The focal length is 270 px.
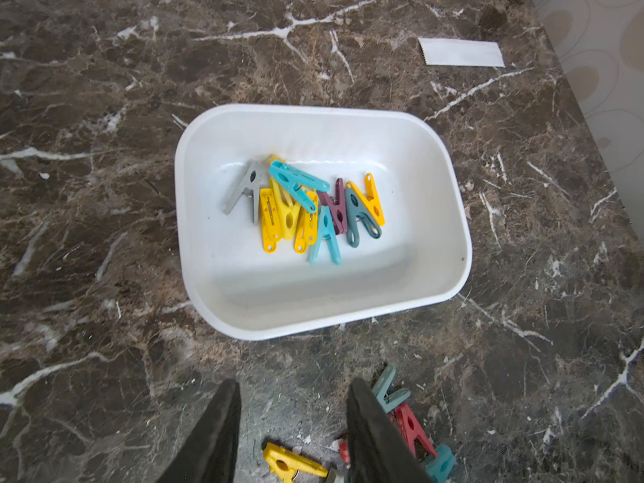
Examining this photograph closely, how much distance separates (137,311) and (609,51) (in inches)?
31.28

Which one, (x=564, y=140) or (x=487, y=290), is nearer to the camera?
(x=487, y=290)

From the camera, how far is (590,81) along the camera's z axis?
1.788 feet

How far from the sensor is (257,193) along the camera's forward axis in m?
0.245

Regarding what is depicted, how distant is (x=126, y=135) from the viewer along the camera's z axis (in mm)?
223

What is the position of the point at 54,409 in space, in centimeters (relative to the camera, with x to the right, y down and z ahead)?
(-19.1, 11.2, 17.1)

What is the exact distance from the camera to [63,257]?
189 mm

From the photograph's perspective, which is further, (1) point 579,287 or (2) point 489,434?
(1) point 579,287

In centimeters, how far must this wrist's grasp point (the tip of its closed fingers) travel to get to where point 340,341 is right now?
17.6

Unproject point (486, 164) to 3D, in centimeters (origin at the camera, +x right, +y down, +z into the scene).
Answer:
(21.8, -9.8, 39.2)

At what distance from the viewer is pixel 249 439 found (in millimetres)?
217

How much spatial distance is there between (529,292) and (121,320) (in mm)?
453

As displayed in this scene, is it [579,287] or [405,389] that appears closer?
[405,389]

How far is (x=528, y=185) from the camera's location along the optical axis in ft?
1.363

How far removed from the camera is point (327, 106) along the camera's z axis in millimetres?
313

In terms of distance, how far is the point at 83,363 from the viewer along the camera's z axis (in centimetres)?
18.2

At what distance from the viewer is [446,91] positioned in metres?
0.392

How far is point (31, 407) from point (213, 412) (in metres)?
0.205

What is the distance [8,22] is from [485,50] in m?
0.576

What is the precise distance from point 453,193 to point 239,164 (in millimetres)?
204

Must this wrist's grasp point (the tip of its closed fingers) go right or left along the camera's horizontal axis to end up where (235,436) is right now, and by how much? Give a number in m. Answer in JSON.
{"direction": "left", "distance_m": 0.018}

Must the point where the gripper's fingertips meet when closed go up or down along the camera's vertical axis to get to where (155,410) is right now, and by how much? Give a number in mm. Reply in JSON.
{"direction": "down", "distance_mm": 72}

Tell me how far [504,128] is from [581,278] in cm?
22.2

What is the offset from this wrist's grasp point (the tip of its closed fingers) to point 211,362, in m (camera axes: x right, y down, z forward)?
(-0.082, 0.044, 0.122)

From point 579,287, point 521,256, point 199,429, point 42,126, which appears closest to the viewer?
point 199,429

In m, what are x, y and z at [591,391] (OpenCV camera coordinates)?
(0.333, 0.176, 0.378)

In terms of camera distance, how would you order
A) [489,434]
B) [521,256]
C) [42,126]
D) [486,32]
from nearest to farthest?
[42,126], [489,434], [521,256], [486,32]
